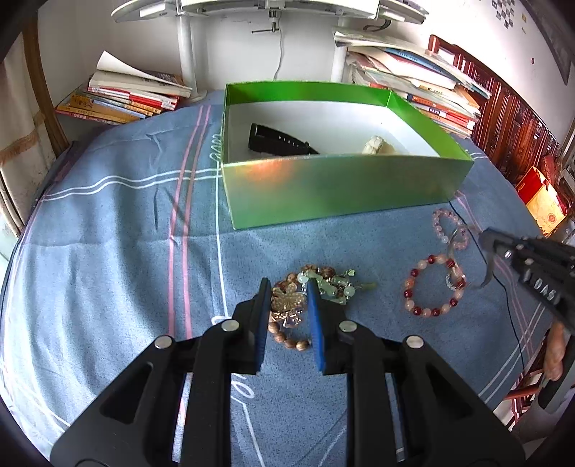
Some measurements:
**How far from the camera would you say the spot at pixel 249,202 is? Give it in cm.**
17.0 cm.

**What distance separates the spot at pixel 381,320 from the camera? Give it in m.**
0.151 m.

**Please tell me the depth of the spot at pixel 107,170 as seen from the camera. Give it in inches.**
9.5 in.

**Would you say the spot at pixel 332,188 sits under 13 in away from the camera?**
Yes.

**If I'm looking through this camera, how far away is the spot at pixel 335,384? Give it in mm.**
122 mm.

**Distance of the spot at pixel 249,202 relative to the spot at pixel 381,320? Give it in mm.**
139 mm.

